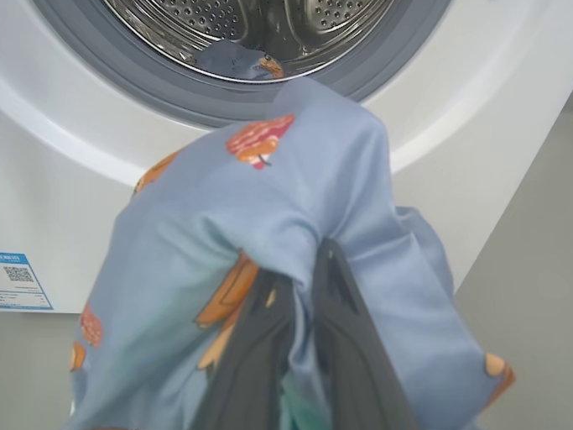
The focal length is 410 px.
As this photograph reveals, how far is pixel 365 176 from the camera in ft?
0.363

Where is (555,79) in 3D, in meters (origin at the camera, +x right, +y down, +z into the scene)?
(0.229, -0.115, 0.330)

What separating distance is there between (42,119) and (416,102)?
32.4cm

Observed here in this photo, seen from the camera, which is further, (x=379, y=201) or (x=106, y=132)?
(x=106, y=132)

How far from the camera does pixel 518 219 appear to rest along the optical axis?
2.566ft

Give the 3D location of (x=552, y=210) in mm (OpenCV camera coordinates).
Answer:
(552, -8, 814)

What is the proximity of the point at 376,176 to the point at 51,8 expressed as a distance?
314 millimetres

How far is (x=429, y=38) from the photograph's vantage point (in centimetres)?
32.7

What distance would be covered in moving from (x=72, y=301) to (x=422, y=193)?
1.385 ft

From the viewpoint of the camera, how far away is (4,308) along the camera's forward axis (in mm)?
518

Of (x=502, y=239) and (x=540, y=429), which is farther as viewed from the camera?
(x=502, y=239)

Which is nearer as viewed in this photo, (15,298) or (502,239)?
(15,298)

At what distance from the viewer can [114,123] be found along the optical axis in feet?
1.218

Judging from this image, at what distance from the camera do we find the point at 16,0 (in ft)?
0.995

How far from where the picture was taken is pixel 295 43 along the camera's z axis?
0.663 m

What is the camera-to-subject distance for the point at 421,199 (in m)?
0.416

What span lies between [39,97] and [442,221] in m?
0.398
